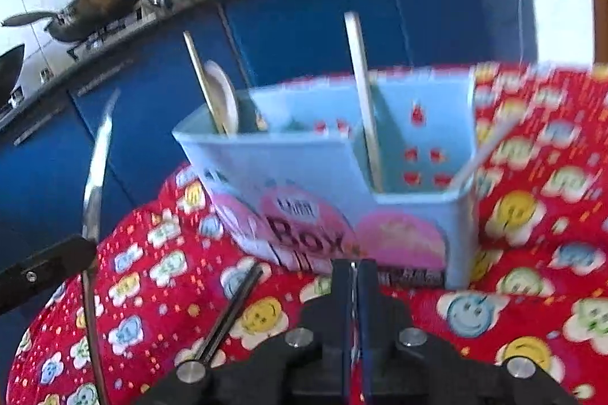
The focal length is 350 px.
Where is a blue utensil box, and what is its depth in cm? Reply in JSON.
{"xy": [287, 184], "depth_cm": 18.7}
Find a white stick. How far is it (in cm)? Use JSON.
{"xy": [354, 32], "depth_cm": 19.0}
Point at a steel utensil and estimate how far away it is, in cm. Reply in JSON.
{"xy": [103, 135], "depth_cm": 16.0}
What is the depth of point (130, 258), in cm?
30.0
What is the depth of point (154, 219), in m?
0.350
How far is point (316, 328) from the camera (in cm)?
8.6
